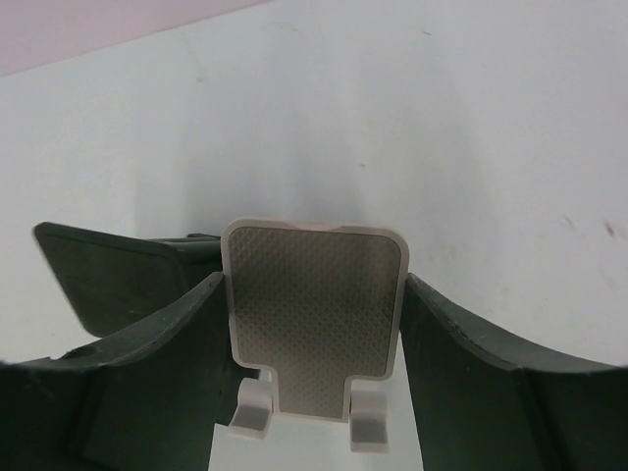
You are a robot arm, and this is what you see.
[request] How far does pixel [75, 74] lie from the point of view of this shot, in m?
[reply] Approx. 0.331 metres
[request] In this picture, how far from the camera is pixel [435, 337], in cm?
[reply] Approx. 10.1 centimetres
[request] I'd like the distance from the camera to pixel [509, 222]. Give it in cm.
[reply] Approx. 24.0 centimetres
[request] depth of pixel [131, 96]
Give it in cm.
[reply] Approx. 31.5 centimetres
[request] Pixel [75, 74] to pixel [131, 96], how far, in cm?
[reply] Approx. 6.5 centimetres
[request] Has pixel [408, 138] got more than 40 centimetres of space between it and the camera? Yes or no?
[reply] No
